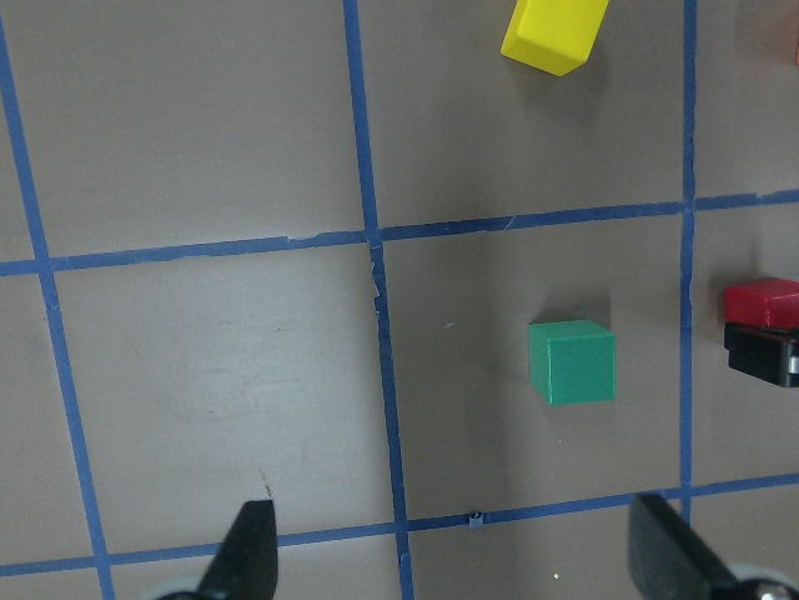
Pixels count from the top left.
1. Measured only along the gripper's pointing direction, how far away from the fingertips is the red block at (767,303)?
about 25.7 centimeters
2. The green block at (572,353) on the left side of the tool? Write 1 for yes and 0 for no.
0
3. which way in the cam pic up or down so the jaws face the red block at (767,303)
up
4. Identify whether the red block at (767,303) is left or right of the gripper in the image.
right
